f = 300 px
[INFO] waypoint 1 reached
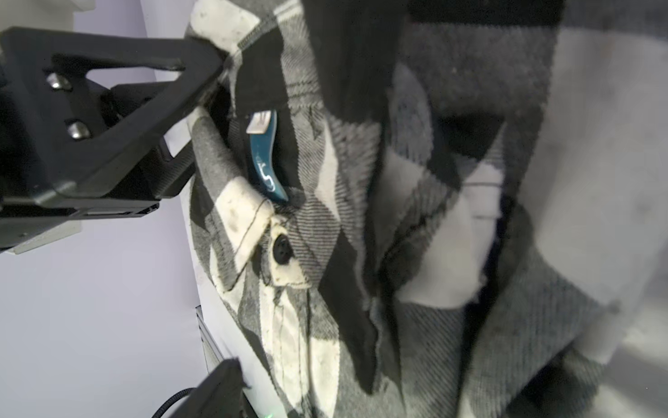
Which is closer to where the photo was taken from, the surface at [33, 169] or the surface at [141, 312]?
the surface at [33, 169]
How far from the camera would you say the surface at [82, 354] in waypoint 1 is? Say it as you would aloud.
fifty-nine centimetres
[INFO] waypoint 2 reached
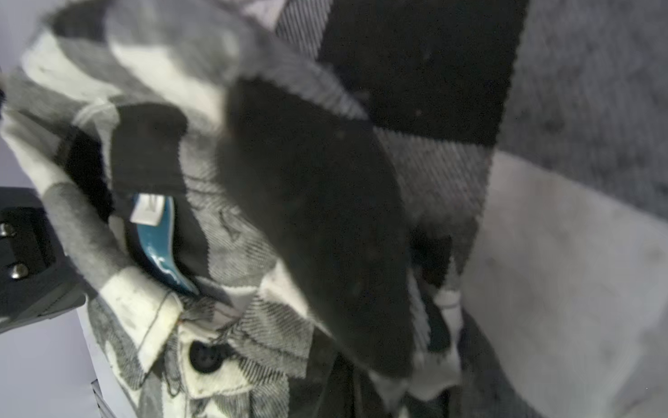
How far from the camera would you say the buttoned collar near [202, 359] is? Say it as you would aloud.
eleven centimetres
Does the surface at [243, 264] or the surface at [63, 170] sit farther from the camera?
the surface at [63, 170]
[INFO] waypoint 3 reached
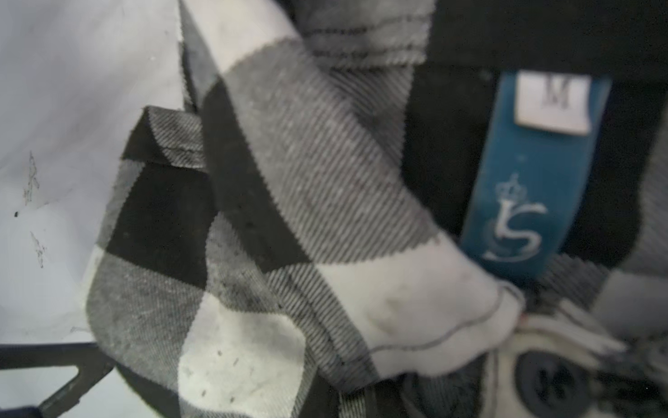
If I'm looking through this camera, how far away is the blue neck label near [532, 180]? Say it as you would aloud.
seven centimetres
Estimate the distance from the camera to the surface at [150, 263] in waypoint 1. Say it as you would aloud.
fifty-nine centimetres
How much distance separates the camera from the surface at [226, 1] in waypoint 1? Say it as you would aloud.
eleven centimetres
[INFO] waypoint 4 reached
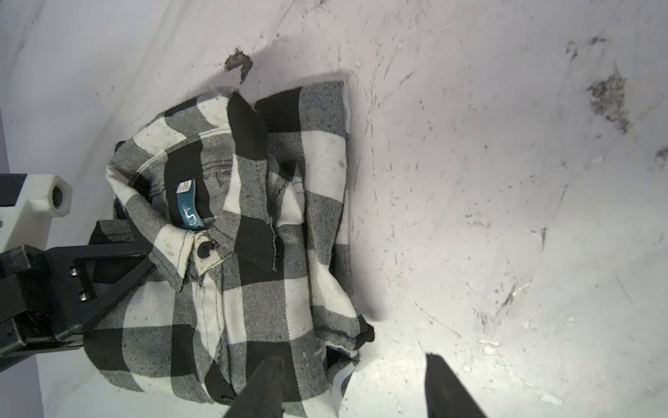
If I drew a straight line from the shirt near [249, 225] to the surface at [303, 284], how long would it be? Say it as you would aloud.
five centimetres
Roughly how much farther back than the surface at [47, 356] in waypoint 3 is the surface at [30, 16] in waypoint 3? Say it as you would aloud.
three centimetres
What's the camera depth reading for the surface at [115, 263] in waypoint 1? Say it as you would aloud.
fifty-six centimetres
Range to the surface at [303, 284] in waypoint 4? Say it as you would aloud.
twenty centimetres
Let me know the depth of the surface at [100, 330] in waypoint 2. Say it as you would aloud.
fourteen centimetres
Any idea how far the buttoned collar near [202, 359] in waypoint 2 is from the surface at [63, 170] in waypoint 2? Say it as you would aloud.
eight centimetres
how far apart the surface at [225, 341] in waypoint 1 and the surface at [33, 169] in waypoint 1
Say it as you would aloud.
forty-four centimetres
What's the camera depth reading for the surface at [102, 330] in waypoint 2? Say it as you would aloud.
fourteen centimetres
